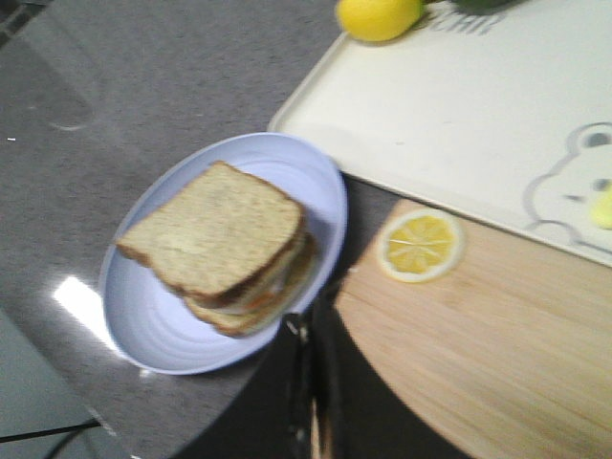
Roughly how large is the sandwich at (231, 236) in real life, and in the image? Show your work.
Actual span ≈ 10.5 cm
Edges: (180, 297), (275, 187)
Apparent span = √((275 − 180)² + (297 − 187)²) = 145 px
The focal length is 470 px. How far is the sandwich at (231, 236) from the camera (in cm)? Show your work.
Distance from the camera = focal length × actual span / apparent span = 470 × 10.5 / 145 = 34.0 cm
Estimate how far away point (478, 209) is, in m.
0.341
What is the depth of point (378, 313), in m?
0.318
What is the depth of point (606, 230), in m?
0.301
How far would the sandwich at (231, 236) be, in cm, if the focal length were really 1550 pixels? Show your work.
Distance from the camera = focal length × actual span / apparent span = 1550 × 10.5 / 145 = 112.2 cm
